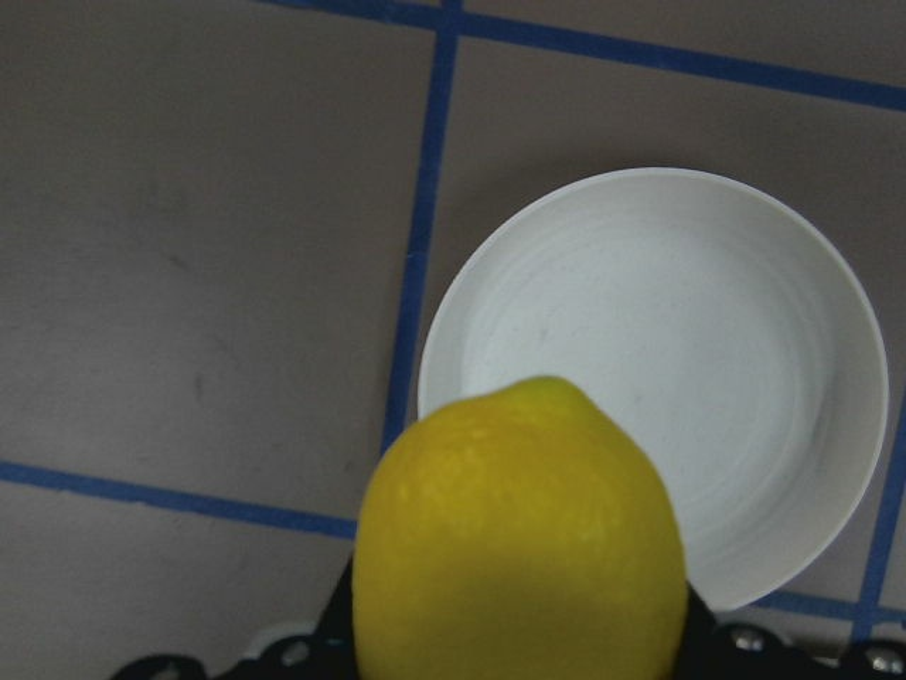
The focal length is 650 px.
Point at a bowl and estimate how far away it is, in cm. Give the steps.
Location: (668, 289)
Edge pixels: (490, 237), (867, 483)
Apparent size = sqrt((867 - 490)^2 + (483 - 237)^2) = 450 px
Actual size ≈ 19.5 cm
Depth = focal length * actual size / apparent size = 650 * 19.5 / 450 = 28.2 cm
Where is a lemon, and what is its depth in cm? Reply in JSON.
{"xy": [520, 548], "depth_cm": 11.0}
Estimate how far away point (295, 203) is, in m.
0.299
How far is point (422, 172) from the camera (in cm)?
29.6
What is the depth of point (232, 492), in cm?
31.6
